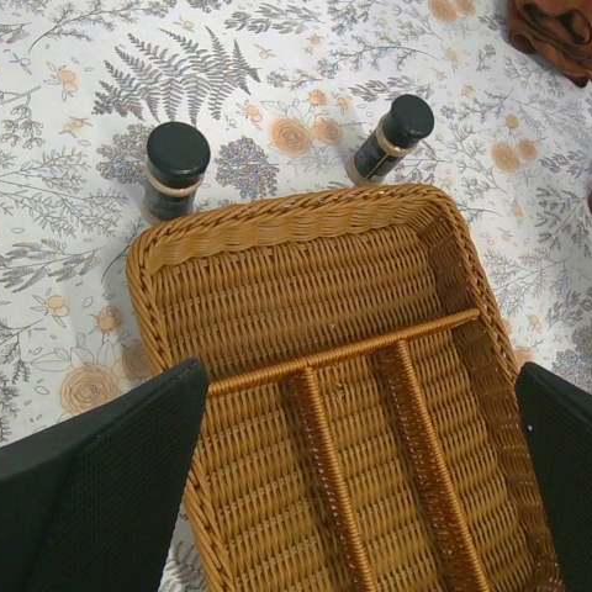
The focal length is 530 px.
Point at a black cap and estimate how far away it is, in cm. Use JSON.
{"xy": [176, 144], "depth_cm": 35.3}
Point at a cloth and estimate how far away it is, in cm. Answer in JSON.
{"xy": [576, 31], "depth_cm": 68.1}
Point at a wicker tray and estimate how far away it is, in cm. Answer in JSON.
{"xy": [361, 490], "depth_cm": 44.5}
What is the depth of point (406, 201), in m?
0.48
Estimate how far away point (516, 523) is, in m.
0.49
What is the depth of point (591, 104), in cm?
72.3
